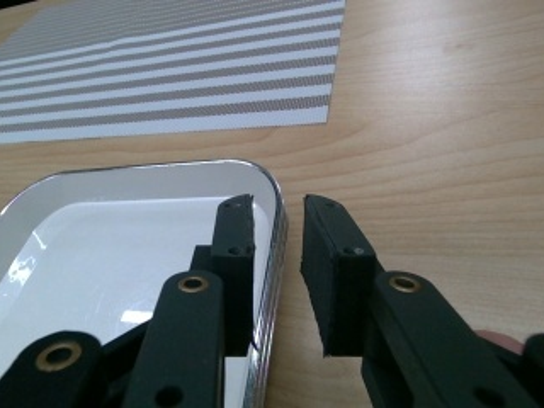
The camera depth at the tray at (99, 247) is 18.8 cm.
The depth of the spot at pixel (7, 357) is 16.0 cm.
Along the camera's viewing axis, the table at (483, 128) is 18.5 cm out.
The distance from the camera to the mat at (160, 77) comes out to 29.5 cm.
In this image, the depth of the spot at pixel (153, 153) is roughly 23.4 cm.
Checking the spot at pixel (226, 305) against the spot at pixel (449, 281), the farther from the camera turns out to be the spot at pixel (449, 281).
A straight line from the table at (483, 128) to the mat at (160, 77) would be 23.2 cm long.
